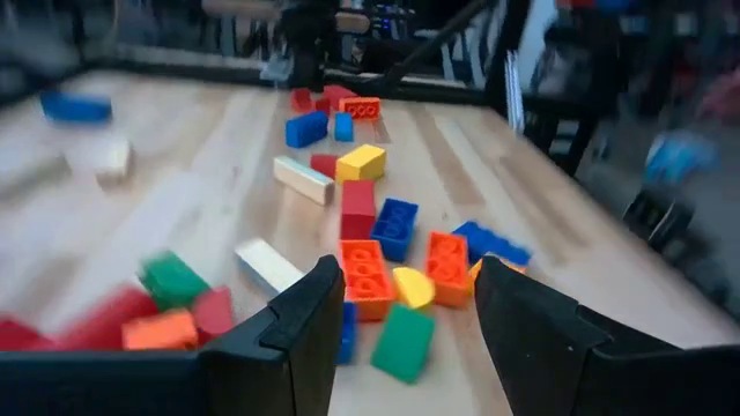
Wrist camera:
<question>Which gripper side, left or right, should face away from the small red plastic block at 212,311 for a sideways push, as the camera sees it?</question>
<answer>right</answer>
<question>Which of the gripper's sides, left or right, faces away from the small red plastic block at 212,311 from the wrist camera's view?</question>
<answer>right</answer>
